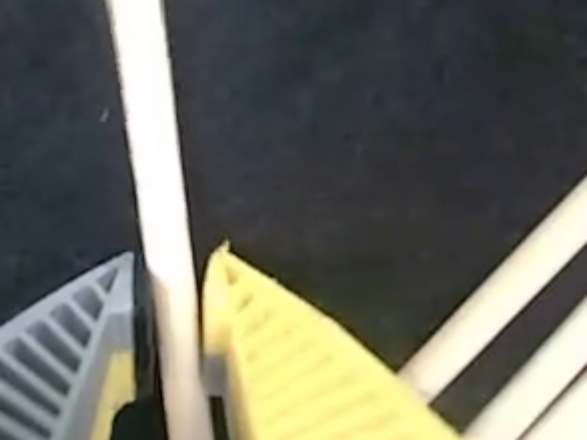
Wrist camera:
- What's the z-distance of the surface at x=419, y=41 from the camera?
- I'd say 0.113 metres.
- What distance is the surface at x=109, y=35 from the camera at?
- I'd estimate 0.107 metres.
- How far back from the lens is the surface at x=433, y=123?
- Approximately 0.116 metres.
- Could you estimate how far the surface at x=47, y=93 is from the camera?
- 0.109 metres, roughly.
- Estimate depth: the surface at x=325, y=283.
- That's 0.121 metres.
- depth of the surface at x=525, y=41
- It's 0.115 metres away.
